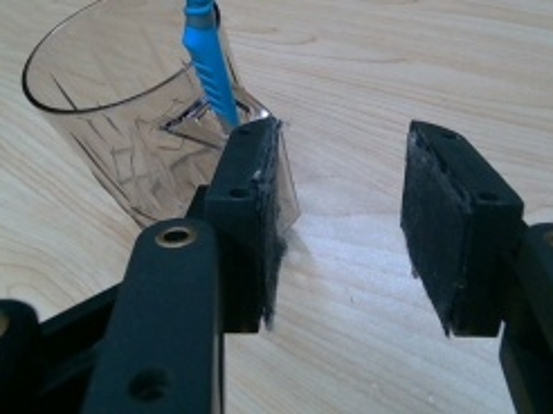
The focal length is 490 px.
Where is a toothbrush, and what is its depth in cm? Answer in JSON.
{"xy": [203, 39], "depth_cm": 14.8}
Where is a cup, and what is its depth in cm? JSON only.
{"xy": [109, 77], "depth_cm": 22.3}
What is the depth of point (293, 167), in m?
0.26
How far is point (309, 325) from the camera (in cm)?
20.0
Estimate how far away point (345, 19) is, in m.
0.34
